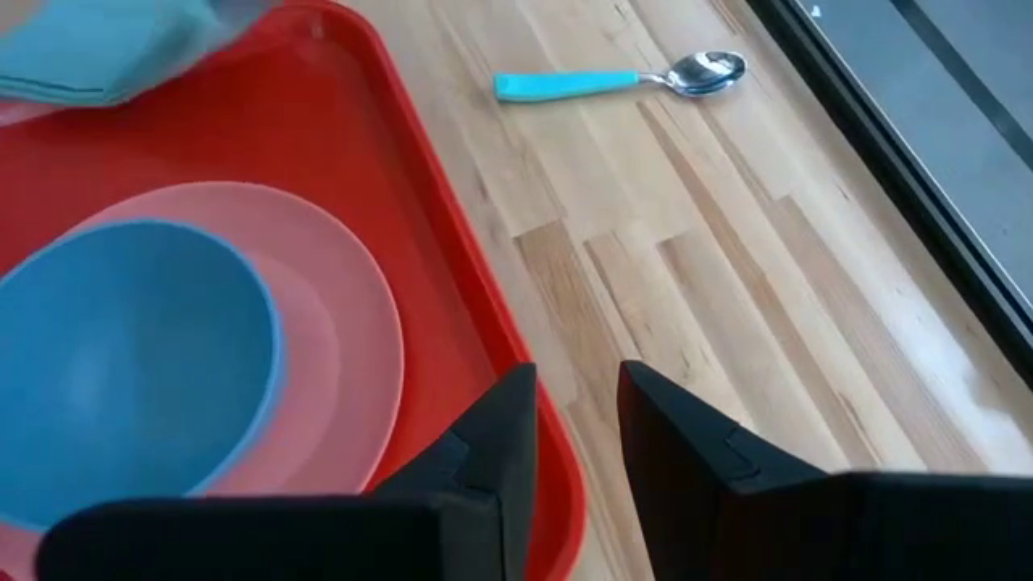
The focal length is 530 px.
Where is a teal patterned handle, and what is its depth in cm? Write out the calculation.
Pixel: (551, 86)
Endpoints: (494, 87), (636, 85)
Span in the image = √((636 − 494)² + (87 − 85)²) = 142 px
Actual span ≈ 11.2 cm
Depth = focal length × actual span / span in the image = 530 × 11.2 / 142 = 41.8 cm
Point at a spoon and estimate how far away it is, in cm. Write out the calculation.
Pixel: (704, 73)
Endpoints: (494, 80), (742, 73)
Span in the image = √((742 − 494)² + (80 − 73)²) = 248 px
Actual span ≈ 19.3 cm
Depth = focal length × actual span / span in the image = 530 × 19.3 / 248 = 41.2 cm
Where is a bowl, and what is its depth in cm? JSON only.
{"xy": [141, 333], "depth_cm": 31.4}
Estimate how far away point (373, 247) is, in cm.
35.6
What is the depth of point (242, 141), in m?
0.374
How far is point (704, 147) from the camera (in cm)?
39.9
